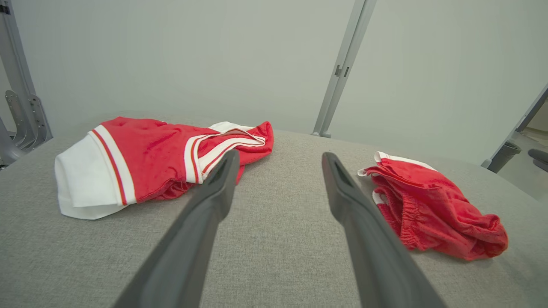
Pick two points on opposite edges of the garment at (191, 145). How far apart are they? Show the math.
Real size ≈ 29.3 cm
Opposite edges: (57, 181), (270, 124)
Size in pixels = √((270 − 57)² + (181 − 124)²) = 220 px
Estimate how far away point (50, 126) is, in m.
0.68
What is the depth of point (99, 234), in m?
0.19
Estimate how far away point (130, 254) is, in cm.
18.4
